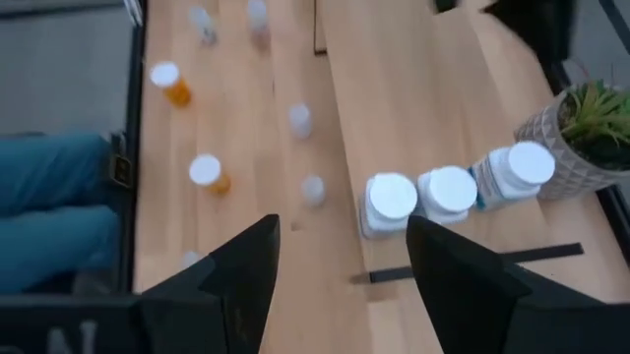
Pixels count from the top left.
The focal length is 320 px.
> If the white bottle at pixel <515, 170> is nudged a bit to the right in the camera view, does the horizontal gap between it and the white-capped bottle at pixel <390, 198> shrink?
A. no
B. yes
A.
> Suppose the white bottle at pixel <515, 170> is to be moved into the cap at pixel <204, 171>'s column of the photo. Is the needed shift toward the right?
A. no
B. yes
A.
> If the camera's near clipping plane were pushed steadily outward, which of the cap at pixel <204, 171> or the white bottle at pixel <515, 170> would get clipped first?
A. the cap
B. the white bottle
B.
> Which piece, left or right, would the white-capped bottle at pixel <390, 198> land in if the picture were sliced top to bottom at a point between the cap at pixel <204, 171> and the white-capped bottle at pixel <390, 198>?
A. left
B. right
B.
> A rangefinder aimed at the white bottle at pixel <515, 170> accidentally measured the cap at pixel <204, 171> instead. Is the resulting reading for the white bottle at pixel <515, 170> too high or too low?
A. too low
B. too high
B.
